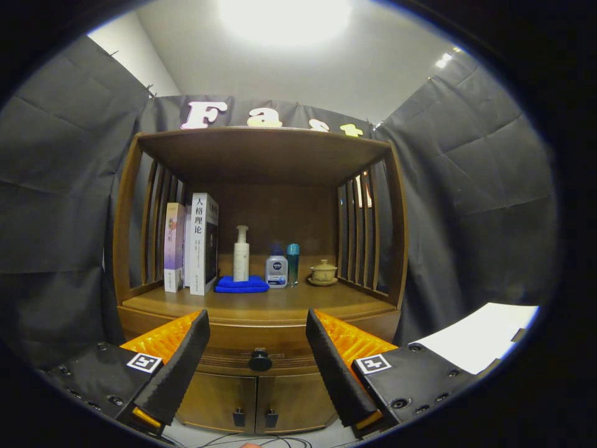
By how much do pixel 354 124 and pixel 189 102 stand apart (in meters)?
1.392

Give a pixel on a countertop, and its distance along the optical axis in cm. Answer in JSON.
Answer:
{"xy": [259, 302], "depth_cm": 39.3}

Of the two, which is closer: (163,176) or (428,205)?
(163,176)

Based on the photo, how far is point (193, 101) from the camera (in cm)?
115.3

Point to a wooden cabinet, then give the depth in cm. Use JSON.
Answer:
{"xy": [259, 186], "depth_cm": 68.0}

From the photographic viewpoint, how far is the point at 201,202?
42.7 cm

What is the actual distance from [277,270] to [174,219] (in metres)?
0.302

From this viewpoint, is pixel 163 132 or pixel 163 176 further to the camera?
pixel 163 176

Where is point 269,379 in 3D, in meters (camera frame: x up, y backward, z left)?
(-0.305, -0.247, 0.033)

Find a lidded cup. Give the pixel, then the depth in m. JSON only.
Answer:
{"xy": [323, 272], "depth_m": 0.563}

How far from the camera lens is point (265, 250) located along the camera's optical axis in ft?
2.139

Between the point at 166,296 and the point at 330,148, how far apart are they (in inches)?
20.71

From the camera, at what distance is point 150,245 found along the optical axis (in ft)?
1.302

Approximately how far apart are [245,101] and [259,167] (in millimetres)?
1266

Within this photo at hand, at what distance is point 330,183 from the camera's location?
684 millimetres

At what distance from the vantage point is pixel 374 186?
0.489 meters

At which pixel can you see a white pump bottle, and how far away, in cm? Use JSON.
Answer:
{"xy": [240, 254], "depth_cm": 52.4}

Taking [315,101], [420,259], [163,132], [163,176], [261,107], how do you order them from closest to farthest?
[163,132] → [163,176] → [420,259] → [261,107] → [315,101]

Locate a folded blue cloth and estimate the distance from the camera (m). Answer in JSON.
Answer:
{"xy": [241, 285], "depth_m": 0.459}

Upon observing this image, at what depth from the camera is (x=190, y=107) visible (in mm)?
1132

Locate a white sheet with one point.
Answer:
(482, 342)

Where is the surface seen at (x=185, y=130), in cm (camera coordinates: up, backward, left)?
(22.4, -32.5, 21.9)

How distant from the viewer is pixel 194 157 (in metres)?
0.431
